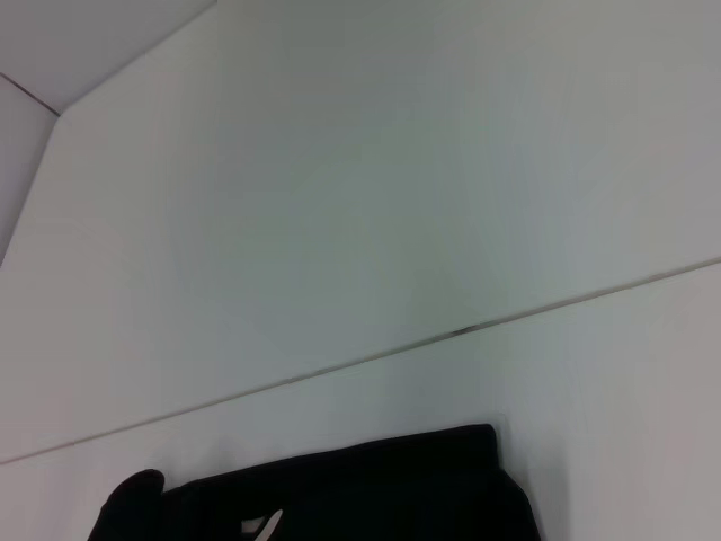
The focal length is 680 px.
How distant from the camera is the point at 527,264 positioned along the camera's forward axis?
415 millimetres

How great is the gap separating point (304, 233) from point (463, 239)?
160mm

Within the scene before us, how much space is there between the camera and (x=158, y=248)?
27.73 inches

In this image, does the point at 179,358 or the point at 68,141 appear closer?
the point at 179,358

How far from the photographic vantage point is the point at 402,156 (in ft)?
1.76

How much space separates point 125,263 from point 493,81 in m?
0.44

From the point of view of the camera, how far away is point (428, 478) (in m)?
0.37

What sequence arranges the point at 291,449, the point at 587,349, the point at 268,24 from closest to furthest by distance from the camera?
the point at 587,349 < the point at 291,449 < the point at 268,24

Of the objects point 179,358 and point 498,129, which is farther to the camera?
point 179,358

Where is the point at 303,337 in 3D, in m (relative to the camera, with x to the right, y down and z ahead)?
(-0.048, 0.048, 0.505)

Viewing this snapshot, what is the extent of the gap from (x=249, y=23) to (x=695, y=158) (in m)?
0.61

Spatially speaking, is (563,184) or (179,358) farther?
(179,358)

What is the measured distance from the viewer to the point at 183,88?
86.7 centimetres

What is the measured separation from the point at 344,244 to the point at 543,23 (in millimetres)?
222

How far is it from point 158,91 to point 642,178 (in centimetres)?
70.1

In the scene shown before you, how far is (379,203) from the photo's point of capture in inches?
20.77

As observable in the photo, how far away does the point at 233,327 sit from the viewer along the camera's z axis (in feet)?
1.85

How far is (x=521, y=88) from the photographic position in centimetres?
49.4

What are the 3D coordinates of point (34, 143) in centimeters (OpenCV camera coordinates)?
(-51.2, -19.8, 105.8)

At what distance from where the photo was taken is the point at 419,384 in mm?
420

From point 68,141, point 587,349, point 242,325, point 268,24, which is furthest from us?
point 68,141

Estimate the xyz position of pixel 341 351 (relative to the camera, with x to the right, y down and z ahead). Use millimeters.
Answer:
(-18, 55, 474)

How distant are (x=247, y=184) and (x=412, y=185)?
210 mm
